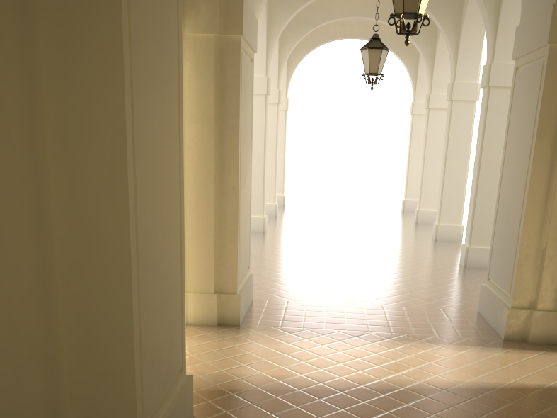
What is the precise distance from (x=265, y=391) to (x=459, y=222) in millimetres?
12060

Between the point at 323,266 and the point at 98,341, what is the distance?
914 cm

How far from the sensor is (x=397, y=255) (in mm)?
14297

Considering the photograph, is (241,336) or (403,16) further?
(241,336)

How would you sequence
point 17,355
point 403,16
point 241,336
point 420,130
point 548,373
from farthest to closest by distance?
point 420,130 → point 241,336 → point 548,373 → point 403,16 → point 17,355

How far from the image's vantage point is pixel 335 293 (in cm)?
1028

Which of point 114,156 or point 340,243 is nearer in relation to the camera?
point 114,156

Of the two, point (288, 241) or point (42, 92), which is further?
point (288, 241)

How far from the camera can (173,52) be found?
4.65m

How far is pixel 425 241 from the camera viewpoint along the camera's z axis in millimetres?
16559

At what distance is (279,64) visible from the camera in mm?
20662

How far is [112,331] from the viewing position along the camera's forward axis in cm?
371

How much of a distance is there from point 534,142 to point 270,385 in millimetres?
4415

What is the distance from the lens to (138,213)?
12.5ft

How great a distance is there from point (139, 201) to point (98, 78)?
704 millimetres

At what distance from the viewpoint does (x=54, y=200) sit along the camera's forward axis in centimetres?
365

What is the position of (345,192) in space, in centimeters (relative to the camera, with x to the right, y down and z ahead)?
(351, -83, 3353)

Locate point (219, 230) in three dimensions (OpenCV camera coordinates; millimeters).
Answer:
(-765, 284, 8178)

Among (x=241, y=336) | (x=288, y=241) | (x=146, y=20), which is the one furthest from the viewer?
(x=288, y=241)

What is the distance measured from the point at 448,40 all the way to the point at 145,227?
46.5ft

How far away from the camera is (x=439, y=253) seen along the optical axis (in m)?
14.8

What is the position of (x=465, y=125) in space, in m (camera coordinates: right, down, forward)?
(4.80, -2.08, 16.62)

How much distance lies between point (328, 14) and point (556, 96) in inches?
535
